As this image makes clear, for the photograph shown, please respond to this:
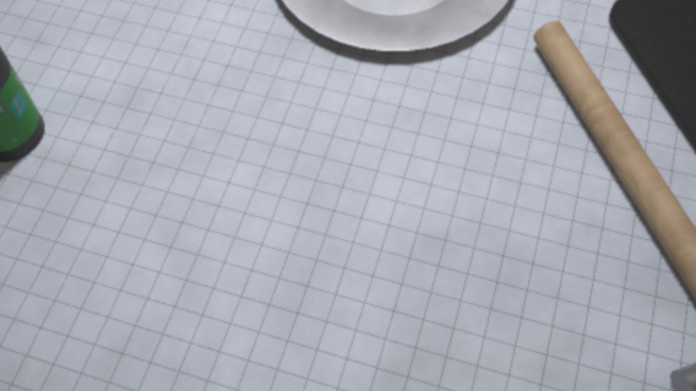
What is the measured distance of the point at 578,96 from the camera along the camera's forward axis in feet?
2.05

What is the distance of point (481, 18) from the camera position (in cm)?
67.2

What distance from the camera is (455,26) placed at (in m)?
0.67

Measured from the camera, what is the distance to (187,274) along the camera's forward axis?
57.4 centimetres

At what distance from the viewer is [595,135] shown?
615mm

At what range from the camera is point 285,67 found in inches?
26.24

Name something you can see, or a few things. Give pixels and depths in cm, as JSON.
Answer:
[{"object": "hammer", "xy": [689, 254], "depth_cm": 55.3}]

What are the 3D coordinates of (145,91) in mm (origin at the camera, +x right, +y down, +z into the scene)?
(-167, -86, 656)

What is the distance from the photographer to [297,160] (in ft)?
2.04

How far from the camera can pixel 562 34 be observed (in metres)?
0.65

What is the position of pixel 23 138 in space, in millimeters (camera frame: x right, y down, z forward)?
(-251, -45, 611)
